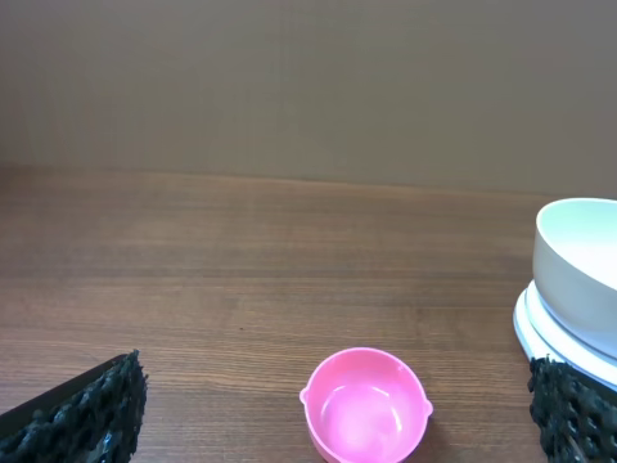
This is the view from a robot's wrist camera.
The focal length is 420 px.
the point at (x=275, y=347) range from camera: 13.1 in.
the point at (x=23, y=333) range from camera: 13.5 in.
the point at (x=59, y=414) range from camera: 2.8 in.
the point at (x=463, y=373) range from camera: 12.2 in.
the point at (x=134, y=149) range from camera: 24.6 in.
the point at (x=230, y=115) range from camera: 23.2 in.
